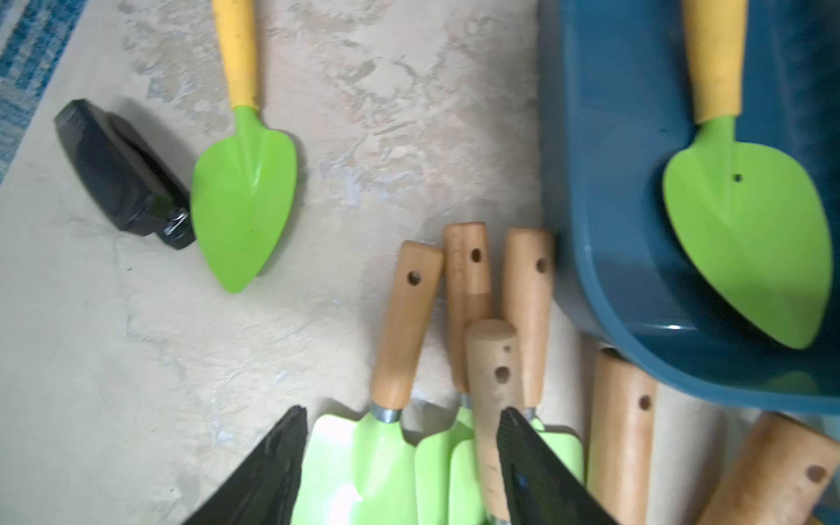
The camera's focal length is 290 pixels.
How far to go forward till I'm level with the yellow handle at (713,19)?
Approximately 12.3 centimeters.
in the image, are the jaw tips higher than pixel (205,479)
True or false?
True.
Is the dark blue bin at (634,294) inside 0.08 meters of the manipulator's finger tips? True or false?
false
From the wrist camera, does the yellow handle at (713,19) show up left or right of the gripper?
Looks like right.
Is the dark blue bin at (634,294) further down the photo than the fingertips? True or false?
False.
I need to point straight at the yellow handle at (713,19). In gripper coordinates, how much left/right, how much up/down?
The gripper should go 15.7 centimeters right and 12.1 centimeters up.
